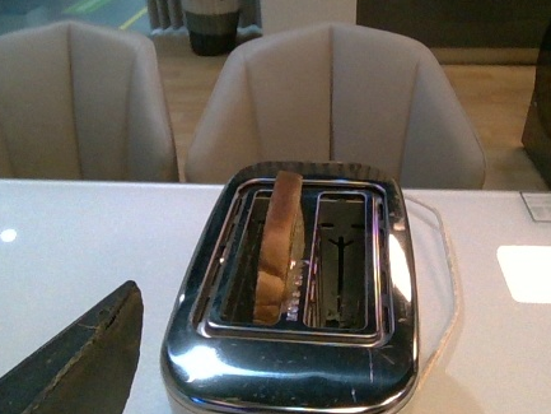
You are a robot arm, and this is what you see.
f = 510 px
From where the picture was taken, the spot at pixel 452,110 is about 83.1cm away.
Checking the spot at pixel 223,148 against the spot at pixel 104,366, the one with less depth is the spot at pixel 104,366.
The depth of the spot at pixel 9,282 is 62.9cm.
